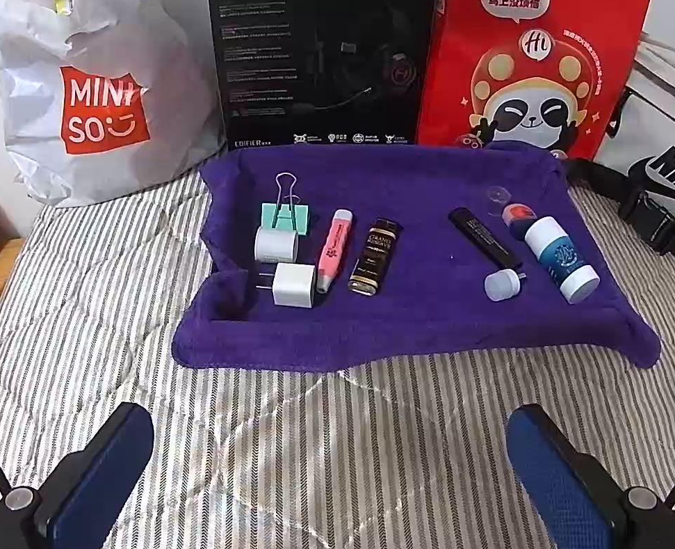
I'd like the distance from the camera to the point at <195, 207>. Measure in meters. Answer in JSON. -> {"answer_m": 0.41}
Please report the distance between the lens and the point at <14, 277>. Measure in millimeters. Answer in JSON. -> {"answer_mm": 344}
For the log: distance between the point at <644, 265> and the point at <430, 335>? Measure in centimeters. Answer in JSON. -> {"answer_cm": 29}
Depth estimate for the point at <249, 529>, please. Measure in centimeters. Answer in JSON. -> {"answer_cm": 23}
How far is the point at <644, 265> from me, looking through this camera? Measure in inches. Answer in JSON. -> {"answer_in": 15}
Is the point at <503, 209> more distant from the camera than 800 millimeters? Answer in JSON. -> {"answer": false}
